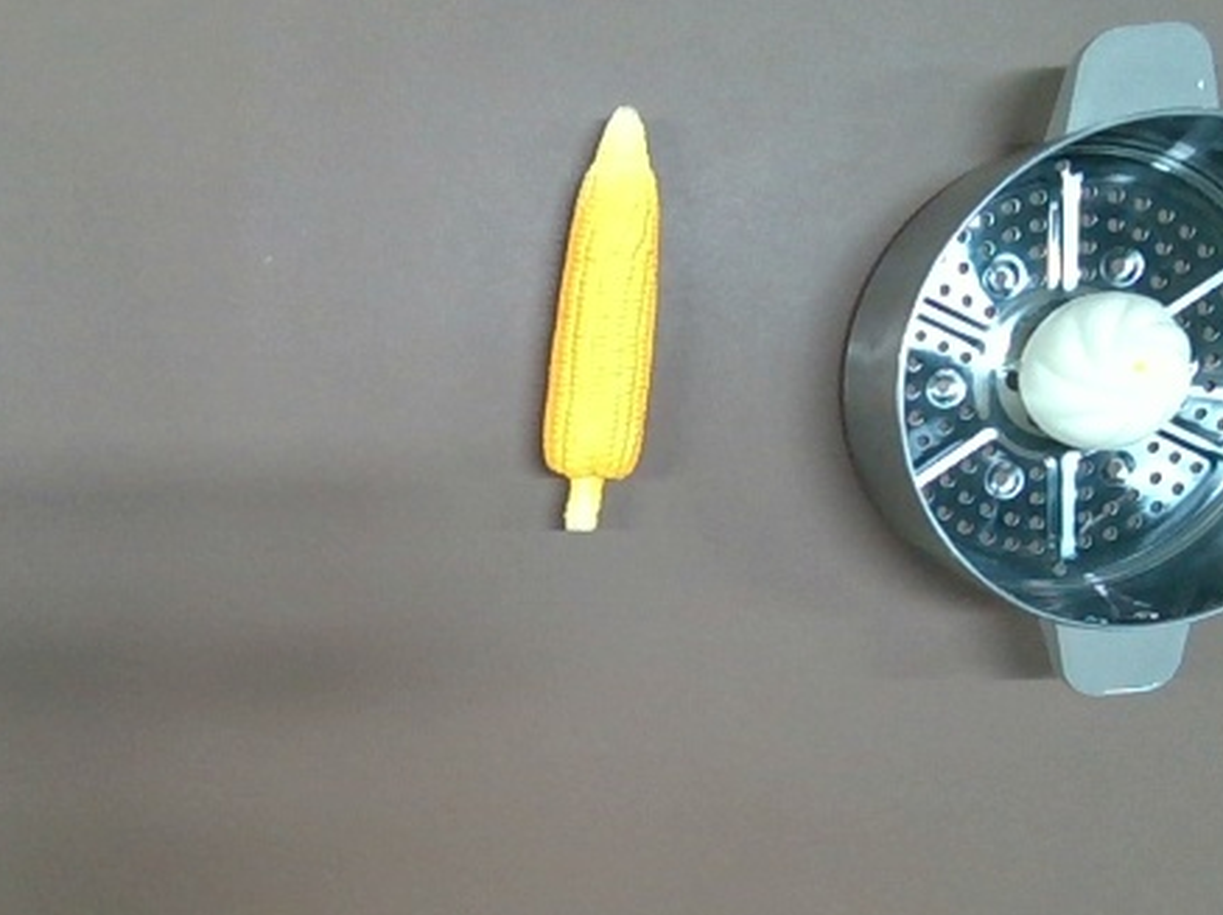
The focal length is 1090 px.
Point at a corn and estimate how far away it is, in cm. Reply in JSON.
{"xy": [603, 353], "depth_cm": 52.4}
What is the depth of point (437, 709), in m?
0.61
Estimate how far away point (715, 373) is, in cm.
56.8
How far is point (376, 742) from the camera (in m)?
0.61
